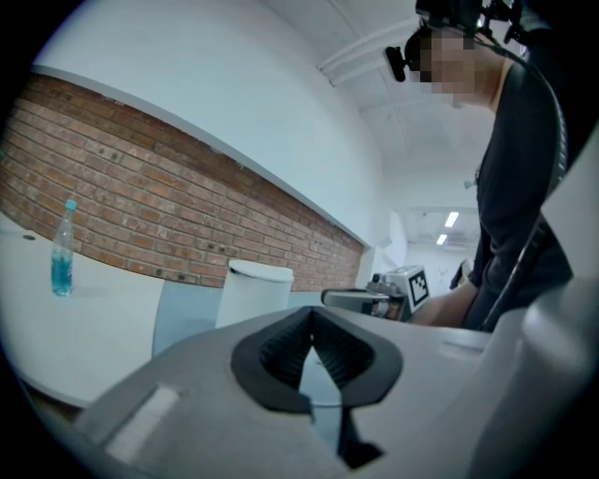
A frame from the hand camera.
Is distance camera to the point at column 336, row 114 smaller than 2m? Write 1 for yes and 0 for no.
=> 1
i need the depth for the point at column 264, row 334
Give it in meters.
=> 0.066
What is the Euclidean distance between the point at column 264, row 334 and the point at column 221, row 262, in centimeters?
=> 73.0
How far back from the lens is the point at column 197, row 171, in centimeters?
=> 53.9
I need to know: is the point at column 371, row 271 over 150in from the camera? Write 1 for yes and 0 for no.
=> 0
